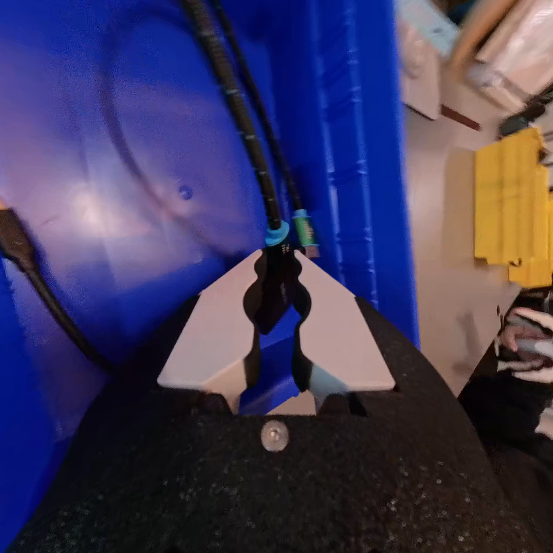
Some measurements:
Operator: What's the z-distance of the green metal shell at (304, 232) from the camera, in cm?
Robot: 17.9 cm
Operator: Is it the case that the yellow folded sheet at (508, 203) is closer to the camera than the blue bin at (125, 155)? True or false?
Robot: False
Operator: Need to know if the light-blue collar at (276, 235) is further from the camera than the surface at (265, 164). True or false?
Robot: True
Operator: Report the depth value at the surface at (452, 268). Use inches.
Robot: 19.2 in
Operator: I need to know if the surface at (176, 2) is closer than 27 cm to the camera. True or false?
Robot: True
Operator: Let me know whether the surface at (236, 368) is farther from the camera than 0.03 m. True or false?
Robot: True
